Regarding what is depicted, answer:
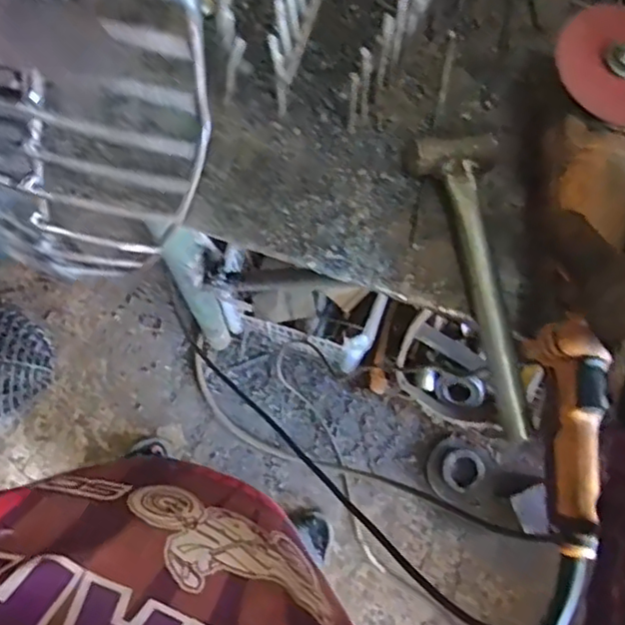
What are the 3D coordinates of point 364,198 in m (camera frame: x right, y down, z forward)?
(0.043, -0.094, 0.510)

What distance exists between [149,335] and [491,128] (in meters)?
1.003

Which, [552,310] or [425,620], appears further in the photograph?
[425,620]

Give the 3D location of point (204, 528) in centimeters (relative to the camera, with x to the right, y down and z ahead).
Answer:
(-5.9, 11.8, 33.8)

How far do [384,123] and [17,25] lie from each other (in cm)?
34.0

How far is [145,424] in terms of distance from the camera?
4.290 feet

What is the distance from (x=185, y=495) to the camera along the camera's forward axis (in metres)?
0.359

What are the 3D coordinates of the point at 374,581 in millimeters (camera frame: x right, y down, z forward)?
(127, 546, 1258)

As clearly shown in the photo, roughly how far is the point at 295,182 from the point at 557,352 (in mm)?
242

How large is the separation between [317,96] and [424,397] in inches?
31.49

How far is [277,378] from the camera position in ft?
4.421

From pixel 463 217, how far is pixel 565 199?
7.5 centimetres

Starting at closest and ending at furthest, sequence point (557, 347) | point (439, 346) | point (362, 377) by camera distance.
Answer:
point (557, 347) → point (439, 346) → point (362, 377)

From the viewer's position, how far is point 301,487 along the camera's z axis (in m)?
1.290

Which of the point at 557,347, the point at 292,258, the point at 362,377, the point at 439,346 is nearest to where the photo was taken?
the point at 557,347

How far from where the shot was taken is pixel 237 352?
1348 mm

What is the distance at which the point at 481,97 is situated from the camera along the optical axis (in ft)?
1.790

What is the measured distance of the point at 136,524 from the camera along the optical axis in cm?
32.5

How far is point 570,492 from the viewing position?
41.4 cm

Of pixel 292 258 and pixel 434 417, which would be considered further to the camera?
pixel 434 417

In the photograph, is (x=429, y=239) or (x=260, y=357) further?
(x=260, y=357)

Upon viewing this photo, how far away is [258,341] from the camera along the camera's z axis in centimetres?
133.6

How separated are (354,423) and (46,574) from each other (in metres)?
1.086
